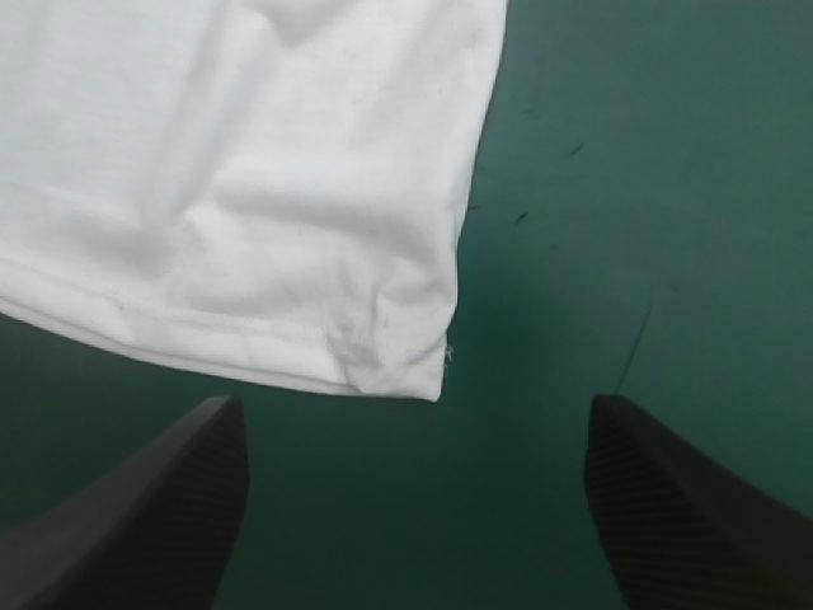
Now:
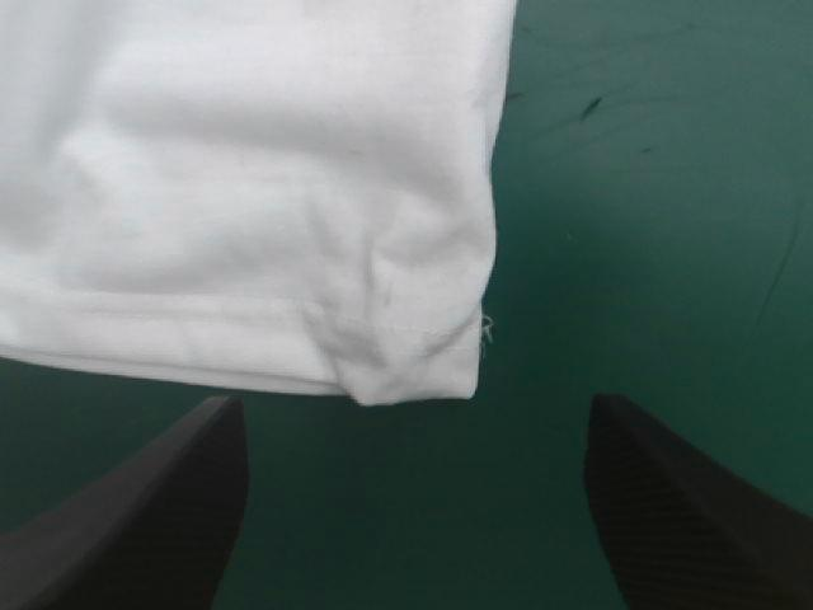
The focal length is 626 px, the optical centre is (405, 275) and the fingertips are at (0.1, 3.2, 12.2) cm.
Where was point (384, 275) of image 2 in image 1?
[384, 309]
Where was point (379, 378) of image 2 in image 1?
[375, 375]
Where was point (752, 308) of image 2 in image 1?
[625, 354]
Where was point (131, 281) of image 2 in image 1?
[215, 305]
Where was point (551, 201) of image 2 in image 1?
[494, 271]
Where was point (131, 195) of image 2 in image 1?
[225, 248]
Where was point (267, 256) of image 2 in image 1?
[308, 295]
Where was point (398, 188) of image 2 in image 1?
[397, 255]
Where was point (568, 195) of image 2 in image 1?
[505, 268]
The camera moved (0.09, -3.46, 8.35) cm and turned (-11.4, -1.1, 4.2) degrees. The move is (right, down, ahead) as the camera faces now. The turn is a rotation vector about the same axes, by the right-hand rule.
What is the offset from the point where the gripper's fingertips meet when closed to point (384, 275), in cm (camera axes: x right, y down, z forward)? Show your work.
In image 1: (384, 309)
Lens distortion: small
With the camera's turn undone = (384, 309) rotated by (11.4, 1.1, -4.2) degrees = (394, 185)
Parallax in y = 185 - 275 = -90 px
Pixels from centre = 185 - 275 = -90 px
Depth = (focal length * move down - pixels from centre * move ahead) / parallax = (626 * (-3.46) - (-90) * 8.35) / (-90) = (-2165.96 - (-751.5)) / (-90) = -1414.46 / (-90) = 15.7 cm
Right of the camera = (x - centre x) * depth / focal length = (384 - 405) * 15.7 / 626 = -0.5 cm
Down from the camera = (y - centre y) * depth / focal length = (275 - 275) * 15.7 / 626 = 0.0 cm
From the fingertips = (right, down, depth) - fingertips = (-0.5, 0.0, 15.7) - (0.1, 3.2, 12.2) = (-0.6, -3.2, 3.5) cm
Between the fingers? no
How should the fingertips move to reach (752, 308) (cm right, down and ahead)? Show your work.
In image 1: (625, 354)
Lens distortion: small
With the camera's turn undone = (625, 354) rotated by (11.4, 1.1, -4.2) degrees = (639, 212)
Parallax in x = 639 - 752 = -113 px
Pixels from centre = 639 - 405 = 234 px
Depth = (focal length * move right - pixels from centre * move ahead) / parallax = (626 * 0.09 - 234 * 8.35) / (-113) = (56.34 - 1953.9) / (-113) = -1897.56 / (-113) = 16.8 cm
Right of the camera = (x - centre x) * depth / focal length = (752 - 405) * 16.8 / 626 = 9.3 cm
Down from the camera = (y - centre y) * depth / focal length = (308 - 275) * 16.8 / 626 = 0.9 cm
From the fingertips = (right, down, depth) - fingertips = (9.3, 0.9, 16.8) - (0.1, 3.2, 12.2) = (9.2, -2.3, 4.6) cm
Between the fingers? no
